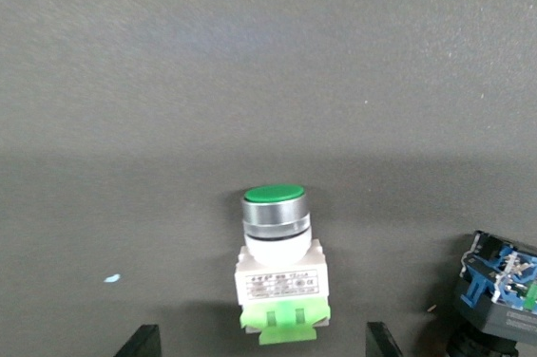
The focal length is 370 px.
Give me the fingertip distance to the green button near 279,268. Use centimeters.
4.3

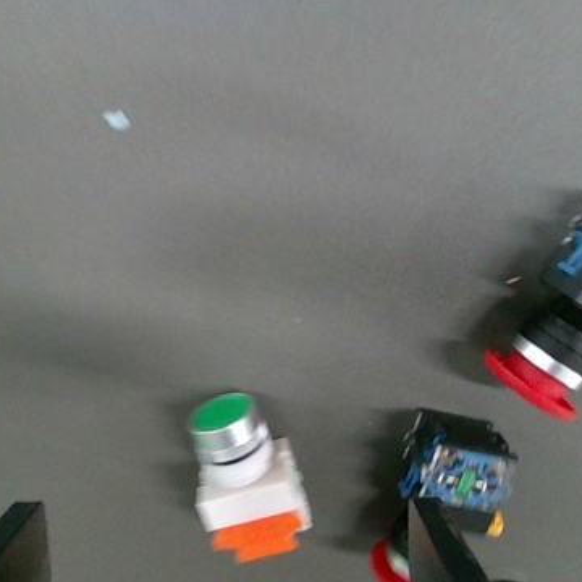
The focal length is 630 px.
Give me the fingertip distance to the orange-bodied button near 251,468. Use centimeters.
7.2

